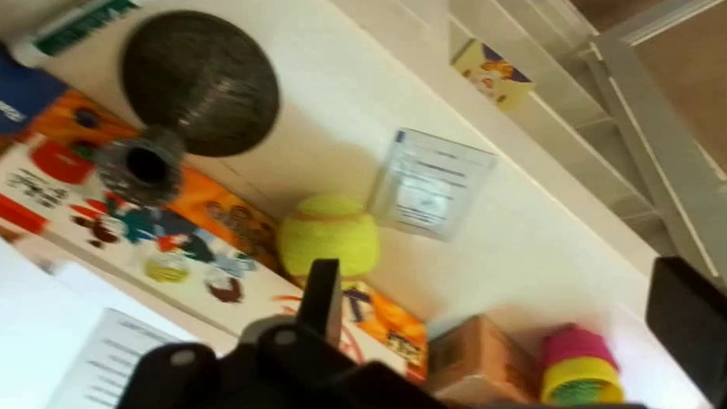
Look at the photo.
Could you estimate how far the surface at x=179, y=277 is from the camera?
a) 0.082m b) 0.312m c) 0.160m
b
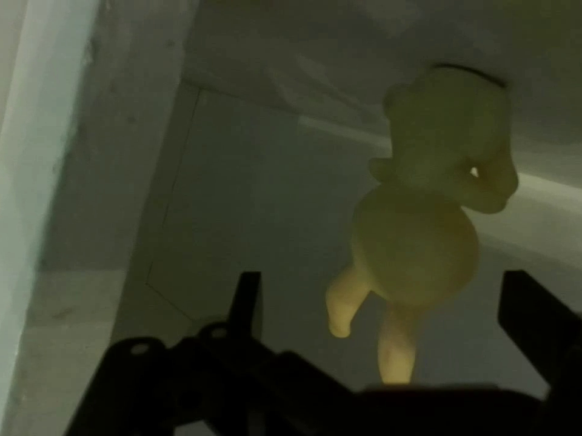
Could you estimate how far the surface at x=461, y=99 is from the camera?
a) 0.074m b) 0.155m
b
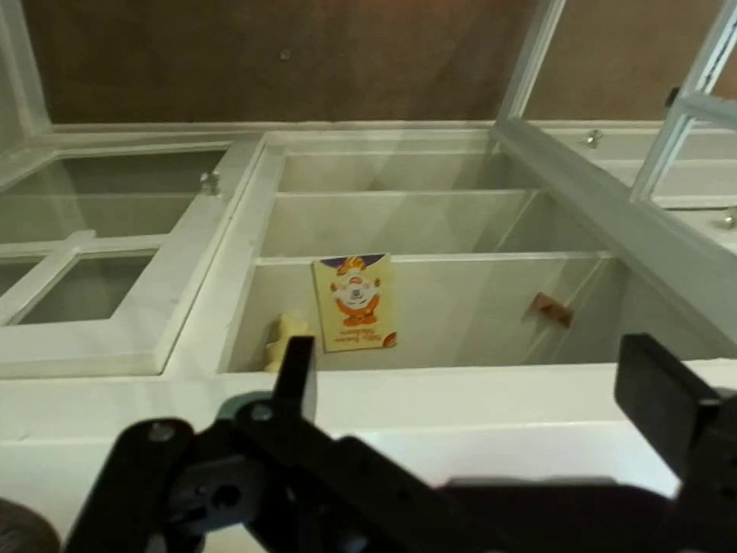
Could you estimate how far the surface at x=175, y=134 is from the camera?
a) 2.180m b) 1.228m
b
